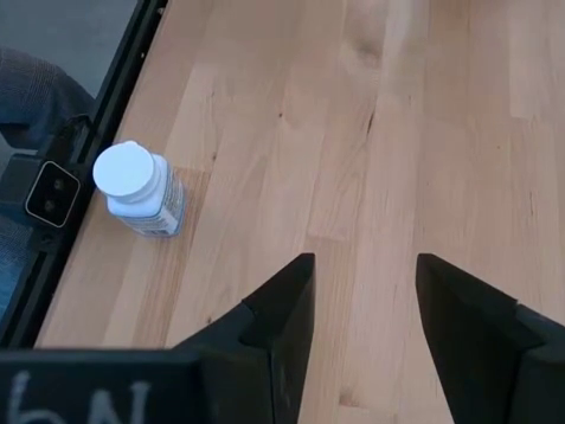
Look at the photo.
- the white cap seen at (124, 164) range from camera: 26.1 centimetres
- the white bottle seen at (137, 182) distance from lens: 25.8 centimetres
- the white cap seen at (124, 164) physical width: 3.8 centimetres
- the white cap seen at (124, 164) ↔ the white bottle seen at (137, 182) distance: 1.7 centimetres
